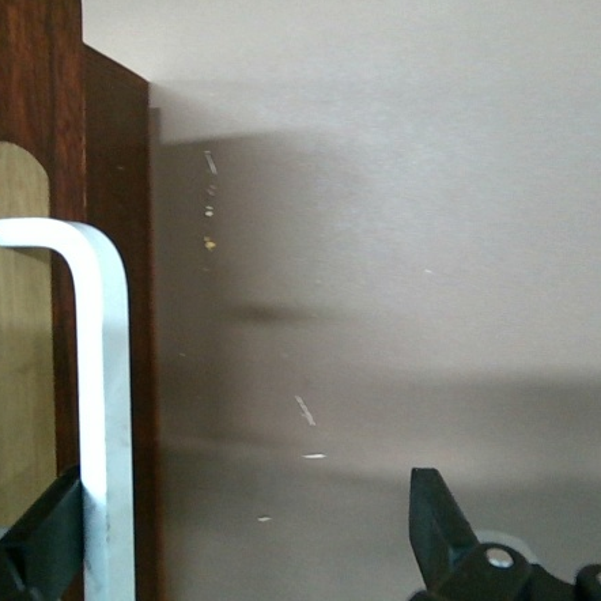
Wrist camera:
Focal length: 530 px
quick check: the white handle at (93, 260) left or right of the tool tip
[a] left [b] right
[a] left
